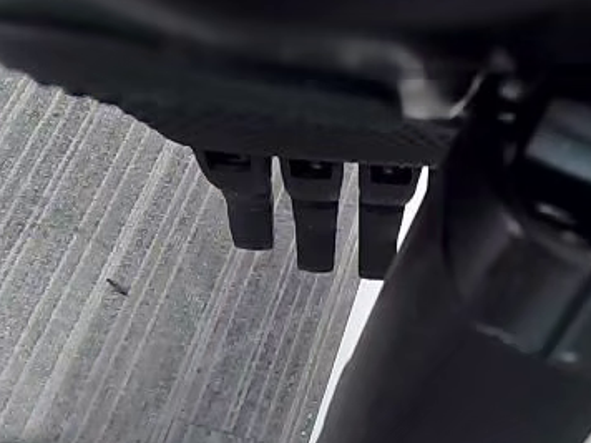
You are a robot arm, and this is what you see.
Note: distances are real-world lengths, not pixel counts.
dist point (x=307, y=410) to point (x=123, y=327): 23.9 centimetres
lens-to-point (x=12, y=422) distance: 57.5 centimetres
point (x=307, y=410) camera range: 63.3 centimetres
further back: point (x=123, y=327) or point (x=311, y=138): Point (x=123, y=327)
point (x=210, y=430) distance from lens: 60.7 centimetres
